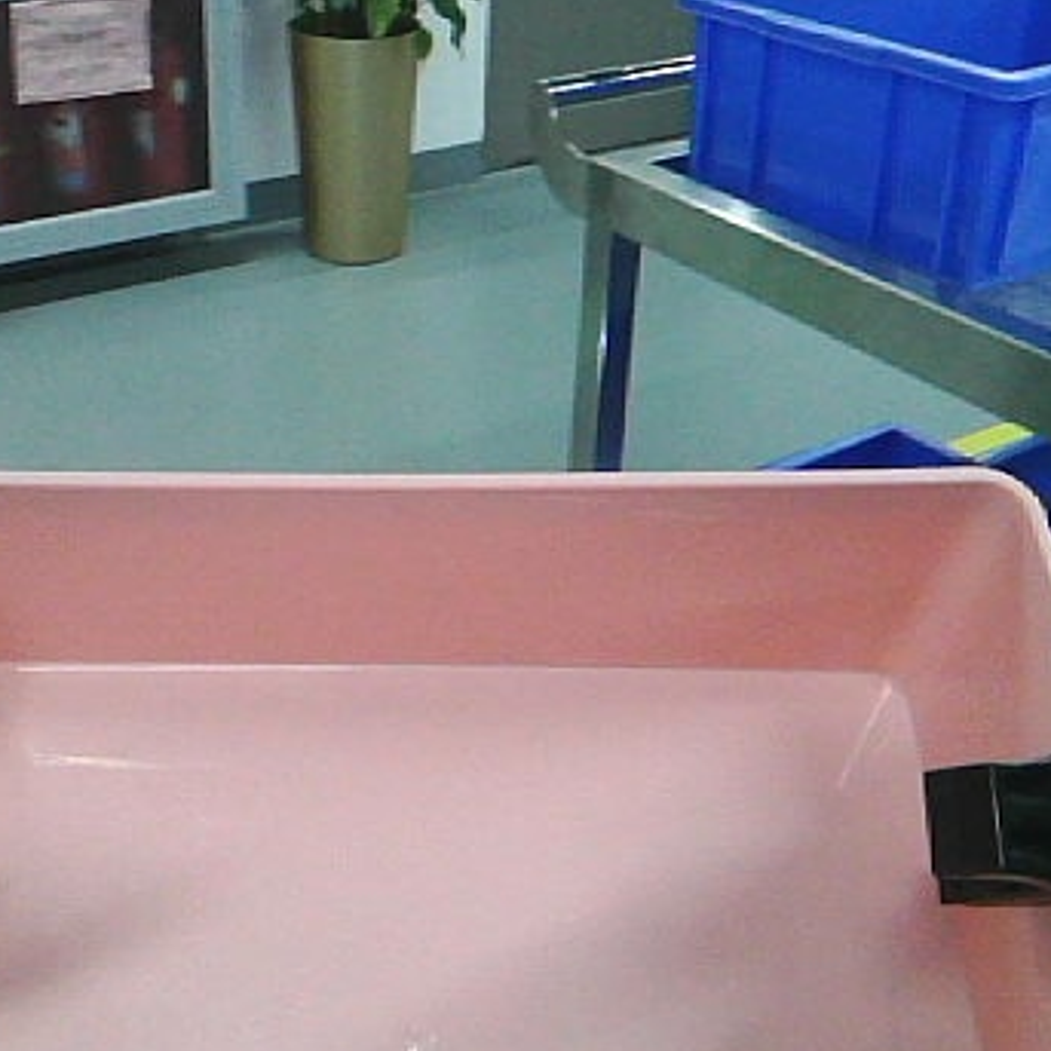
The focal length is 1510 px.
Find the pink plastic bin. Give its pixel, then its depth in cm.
(249, 816), 44.9 cm
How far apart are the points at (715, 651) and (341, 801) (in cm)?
12.2
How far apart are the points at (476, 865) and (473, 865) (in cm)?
0.1
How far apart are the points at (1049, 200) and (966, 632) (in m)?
0.881
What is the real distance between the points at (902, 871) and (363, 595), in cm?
17.4
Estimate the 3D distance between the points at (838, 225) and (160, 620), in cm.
94.6
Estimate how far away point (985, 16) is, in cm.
154.3
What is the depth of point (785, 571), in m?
0.428
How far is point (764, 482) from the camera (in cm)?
39.7
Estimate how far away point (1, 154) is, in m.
3.120
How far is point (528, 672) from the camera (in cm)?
47.1
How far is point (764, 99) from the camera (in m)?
1.314
